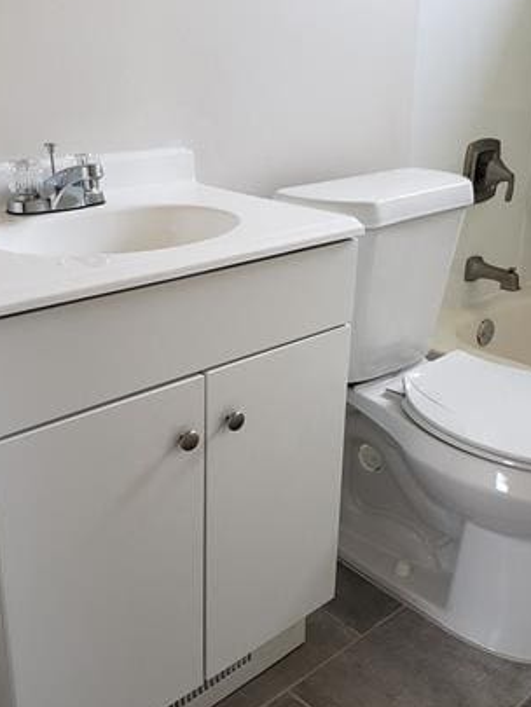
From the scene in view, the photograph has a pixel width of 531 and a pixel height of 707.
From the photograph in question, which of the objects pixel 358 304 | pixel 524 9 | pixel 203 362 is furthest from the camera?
pixel 524 9

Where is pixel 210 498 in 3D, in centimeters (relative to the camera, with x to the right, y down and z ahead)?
(-8, 21, 111)

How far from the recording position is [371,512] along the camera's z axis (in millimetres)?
1745

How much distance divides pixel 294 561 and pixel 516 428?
1.47 ft

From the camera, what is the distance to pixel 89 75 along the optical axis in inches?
49.4

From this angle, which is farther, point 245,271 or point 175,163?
point 175,163

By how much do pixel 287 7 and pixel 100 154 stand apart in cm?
49

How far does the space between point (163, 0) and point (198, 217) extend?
0.38 meters

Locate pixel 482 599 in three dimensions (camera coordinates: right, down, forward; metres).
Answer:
(0.42, 0.47, 1.51)

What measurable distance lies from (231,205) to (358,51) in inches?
24.0

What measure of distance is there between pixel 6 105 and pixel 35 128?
2.3 inches

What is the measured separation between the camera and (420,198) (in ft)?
4.69

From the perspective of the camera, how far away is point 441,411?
1.42 meters

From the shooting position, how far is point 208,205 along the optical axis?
1.26m

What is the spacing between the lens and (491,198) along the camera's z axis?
2139 mm

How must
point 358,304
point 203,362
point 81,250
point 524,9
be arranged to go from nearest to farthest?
point 203,362 → point 81,250 → point 358,304 → point 524,9

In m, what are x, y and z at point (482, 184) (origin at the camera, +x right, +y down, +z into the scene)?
(0.57, -0.45, 2.06)

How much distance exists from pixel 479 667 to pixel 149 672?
26.7 inches

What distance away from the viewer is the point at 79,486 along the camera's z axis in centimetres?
95

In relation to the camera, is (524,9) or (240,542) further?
(524,9)

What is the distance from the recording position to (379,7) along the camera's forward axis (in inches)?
65.0

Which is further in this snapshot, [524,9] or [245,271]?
[524,9]

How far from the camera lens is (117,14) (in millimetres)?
1262
